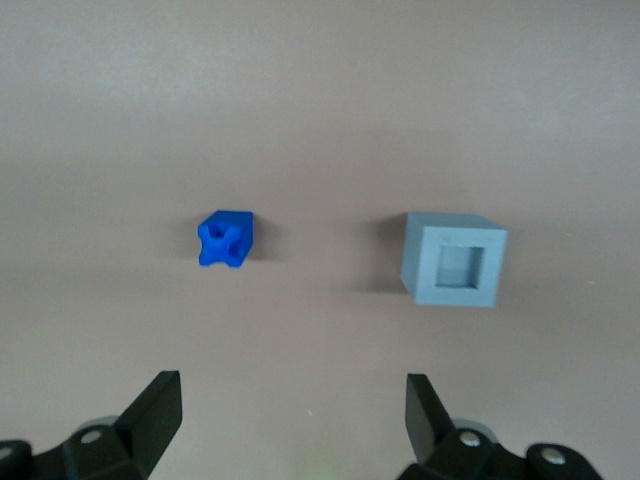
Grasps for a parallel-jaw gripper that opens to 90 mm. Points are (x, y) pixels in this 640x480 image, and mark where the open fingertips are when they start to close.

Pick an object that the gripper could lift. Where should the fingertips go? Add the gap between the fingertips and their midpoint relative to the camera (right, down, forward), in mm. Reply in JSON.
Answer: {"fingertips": [[191, 241], [256, 239]], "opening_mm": 72, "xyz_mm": [-111, 0, 426]}

